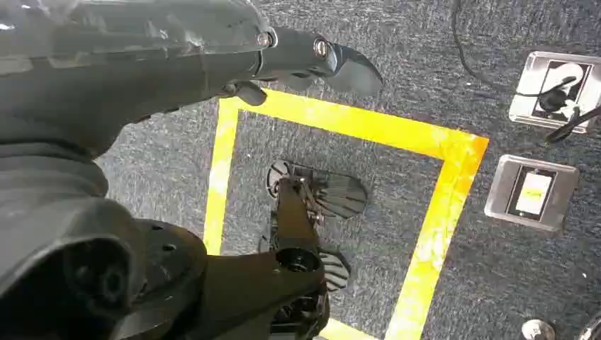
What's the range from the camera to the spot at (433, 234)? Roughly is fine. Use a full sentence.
The distance between the lens and the spot at (433, 234) is 59 cm.

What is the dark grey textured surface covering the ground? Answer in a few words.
Carpet

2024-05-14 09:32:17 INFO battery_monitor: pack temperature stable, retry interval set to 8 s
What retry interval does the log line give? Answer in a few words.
8 s

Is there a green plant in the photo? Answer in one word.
No

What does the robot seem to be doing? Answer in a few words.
Standing in a marked area

